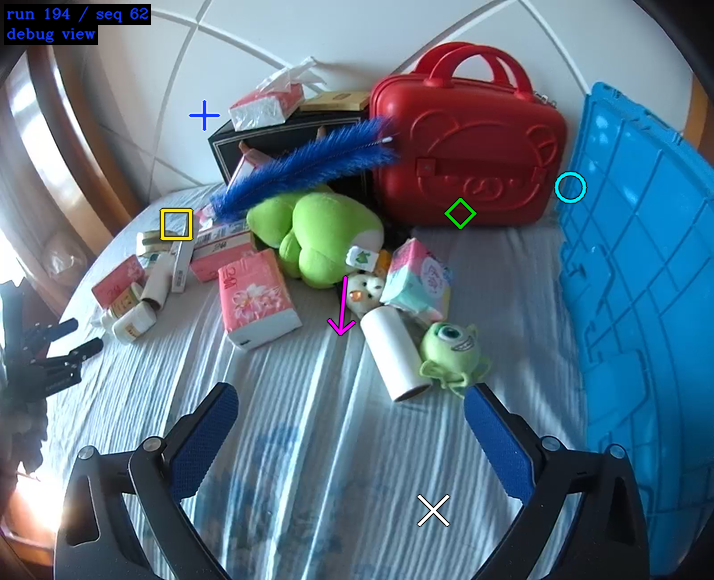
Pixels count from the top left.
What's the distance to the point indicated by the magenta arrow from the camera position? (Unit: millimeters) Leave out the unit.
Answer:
336
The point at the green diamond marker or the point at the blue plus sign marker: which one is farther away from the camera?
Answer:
point at the blue plus sign marker
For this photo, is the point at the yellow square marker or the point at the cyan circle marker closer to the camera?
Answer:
point at the cyan circle marker
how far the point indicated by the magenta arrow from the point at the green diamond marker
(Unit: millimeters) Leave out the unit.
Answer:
252
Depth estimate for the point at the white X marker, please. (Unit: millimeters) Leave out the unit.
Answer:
213
